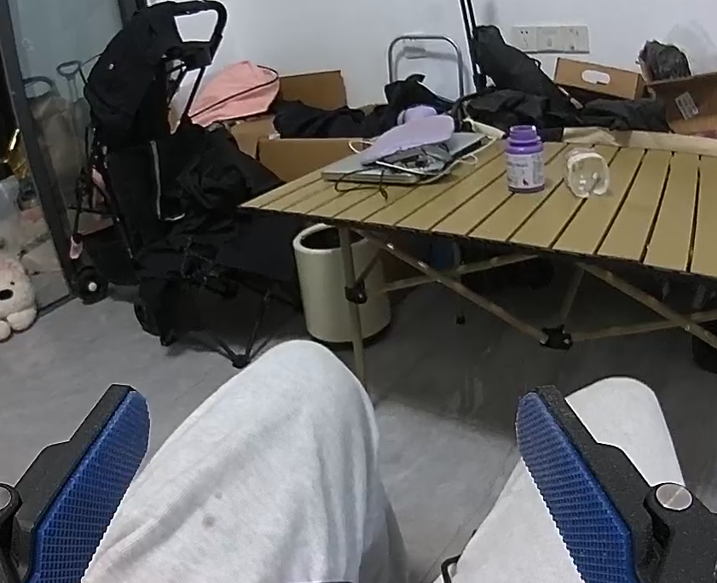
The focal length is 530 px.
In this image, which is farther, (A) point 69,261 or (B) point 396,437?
(A) point 69,261

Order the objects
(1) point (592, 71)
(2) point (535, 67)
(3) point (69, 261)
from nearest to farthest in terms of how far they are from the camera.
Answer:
(1) point (592, 71) < (2) point (535, 67) < (3) point (69, 261)

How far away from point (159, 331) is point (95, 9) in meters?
1.339

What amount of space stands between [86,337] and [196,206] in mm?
641

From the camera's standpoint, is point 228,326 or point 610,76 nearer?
point 610,76

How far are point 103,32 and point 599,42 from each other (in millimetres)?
1821

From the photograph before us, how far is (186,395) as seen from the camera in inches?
48.71

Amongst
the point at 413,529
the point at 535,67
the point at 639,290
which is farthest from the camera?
the point at 535,67

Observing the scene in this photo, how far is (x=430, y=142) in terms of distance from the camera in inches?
35.78

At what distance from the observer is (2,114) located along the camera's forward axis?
2765 mm

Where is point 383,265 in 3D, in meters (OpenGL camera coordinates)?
(0.057, 0.061, -1.219)

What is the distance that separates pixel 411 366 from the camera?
1240 millimetres

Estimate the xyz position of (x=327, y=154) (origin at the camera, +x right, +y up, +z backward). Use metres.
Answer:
(-0.079, 0.355, -1.331)

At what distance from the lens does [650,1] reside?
117.0cm

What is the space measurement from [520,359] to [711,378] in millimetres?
464

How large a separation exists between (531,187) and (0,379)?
1564 millimetres

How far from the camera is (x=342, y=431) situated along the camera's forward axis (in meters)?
0.410

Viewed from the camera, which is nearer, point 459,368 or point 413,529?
point 413,529

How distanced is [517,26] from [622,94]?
0.572 metres

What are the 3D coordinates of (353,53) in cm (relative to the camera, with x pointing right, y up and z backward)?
(-1.3, 89.5, -184.6)

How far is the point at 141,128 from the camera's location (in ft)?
4.055

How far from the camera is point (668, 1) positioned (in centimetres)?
113.6

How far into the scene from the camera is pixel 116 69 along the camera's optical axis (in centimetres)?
110.9
